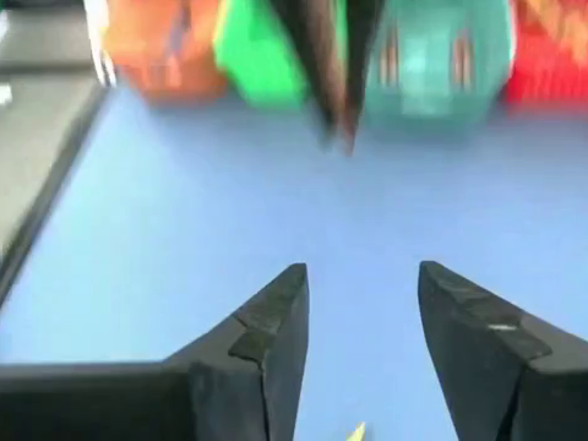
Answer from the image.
Operator: How far from the camera would you say point (306,406) is? In metres, please. Digits only.
Robot: 0.220
Operator: Estimate how far from the lens point (478,25) is. In metres, please. Digits only.
Robot: 0.336
Operator: Say the depth of point (228,23). In metres, please. Digits only.
Robot: 0.308
Operator: Given point (234,32) and point (255,270), return the one farther from the camera.
Robot: point (234,32)
Operator: From this vantage point, how far off is point (146,156)? In metres, please. Digits only.
Robot: 0.338
Operator: Say the depth of point (397,148). In metres, please. Digits only.
Robot: 0.298
